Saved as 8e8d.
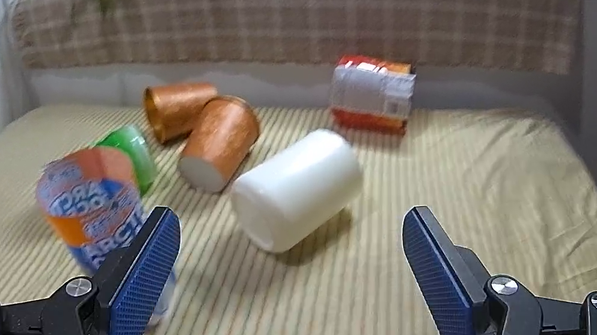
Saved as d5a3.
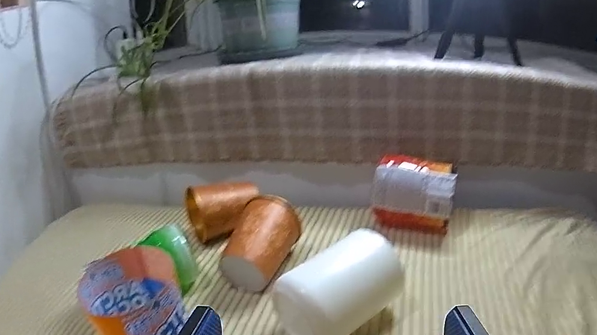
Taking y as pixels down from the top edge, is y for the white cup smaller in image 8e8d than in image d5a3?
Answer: yes
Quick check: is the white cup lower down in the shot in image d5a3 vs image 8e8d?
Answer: yes
